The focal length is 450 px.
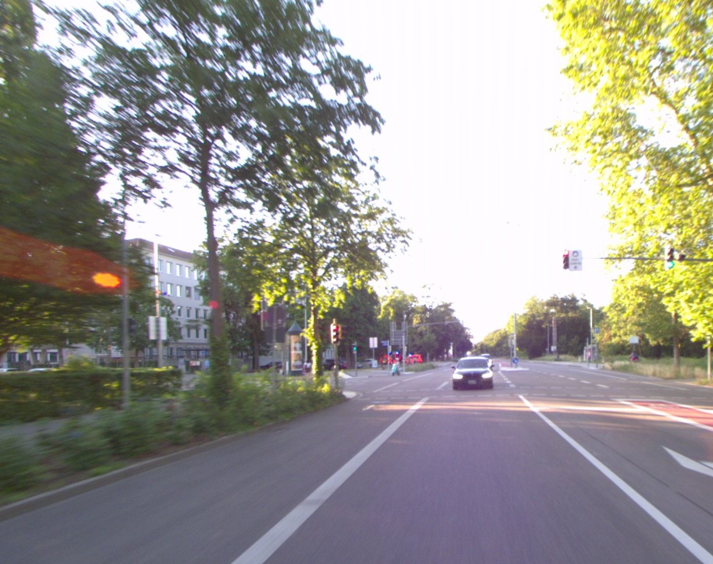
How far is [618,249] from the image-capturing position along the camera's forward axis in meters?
26.8

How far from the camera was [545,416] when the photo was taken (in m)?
10.4

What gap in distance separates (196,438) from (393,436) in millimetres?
3823

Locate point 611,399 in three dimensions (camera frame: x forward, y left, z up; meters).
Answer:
(14.31, -9.10, -4.06)

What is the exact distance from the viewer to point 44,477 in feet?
24.1

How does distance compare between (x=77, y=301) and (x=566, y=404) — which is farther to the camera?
(x=77, y=301)

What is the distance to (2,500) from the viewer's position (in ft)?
19.5

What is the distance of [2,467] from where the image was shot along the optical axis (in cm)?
614

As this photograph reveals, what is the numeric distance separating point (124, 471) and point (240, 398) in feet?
12.2

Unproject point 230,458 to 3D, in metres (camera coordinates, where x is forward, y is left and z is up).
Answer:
(8.37, 2.17, -3.16)

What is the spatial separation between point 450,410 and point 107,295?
12533 millimetres

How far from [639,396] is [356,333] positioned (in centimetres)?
4683

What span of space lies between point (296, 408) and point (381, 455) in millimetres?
6337

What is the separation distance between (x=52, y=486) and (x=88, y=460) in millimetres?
457

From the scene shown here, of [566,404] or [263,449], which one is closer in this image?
[263,449]

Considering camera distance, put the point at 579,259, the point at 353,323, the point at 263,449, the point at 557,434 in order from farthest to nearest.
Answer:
the point at 353,323 > the point at 579,259 > the point at 263,449 > the point at 557,434

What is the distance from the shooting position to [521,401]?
554 inches

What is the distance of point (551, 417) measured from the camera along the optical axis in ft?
34.0

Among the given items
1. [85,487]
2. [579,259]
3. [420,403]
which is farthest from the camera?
[579,259]

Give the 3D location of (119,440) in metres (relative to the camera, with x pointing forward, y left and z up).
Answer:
(7.70, 3.55, -2.51)

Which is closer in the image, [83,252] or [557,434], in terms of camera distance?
[557,434]

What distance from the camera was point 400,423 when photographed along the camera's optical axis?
1109 centimetres

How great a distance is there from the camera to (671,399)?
45.2 ft
